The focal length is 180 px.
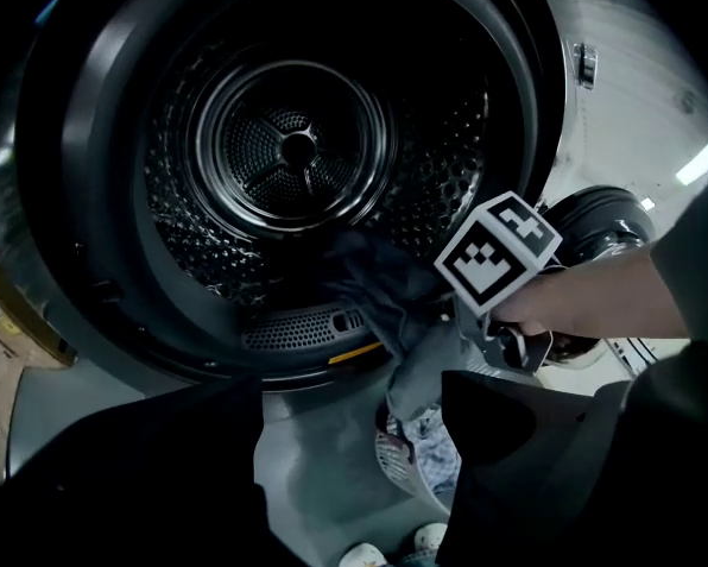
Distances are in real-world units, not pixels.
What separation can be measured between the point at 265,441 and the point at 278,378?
1.015 ft

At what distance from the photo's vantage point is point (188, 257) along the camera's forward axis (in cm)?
25.7

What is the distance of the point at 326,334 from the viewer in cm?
23.6

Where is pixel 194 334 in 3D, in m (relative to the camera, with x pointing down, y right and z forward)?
(0.038, -0.121, 0.107)

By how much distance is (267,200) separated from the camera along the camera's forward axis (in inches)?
18.27

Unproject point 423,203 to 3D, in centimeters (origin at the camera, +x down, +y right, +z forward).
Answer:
(-21.1, 18.3, 43.9)

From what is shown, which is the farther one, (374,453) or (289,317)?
(374,453)

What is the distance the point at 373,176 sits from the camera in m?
0.524

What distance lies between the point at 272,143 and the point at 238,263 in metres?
0.318

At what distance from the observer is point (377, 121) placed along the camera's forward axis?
407mm

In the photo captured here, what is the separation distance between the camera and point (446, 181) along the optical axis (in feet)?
1.210

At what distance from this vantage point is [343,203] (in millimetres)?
564

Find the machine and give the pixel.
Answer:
[90,222]

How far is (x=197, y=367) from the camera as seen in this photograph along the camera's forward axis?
0.425ft

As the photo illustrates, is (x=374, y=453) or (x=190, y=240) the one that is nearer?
(x=190, y=240)

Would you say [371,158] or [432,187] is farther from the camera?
[371,158]

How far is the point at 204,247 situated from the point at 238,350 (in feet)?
1.009

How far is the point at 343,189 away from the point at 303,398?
62.1 cm
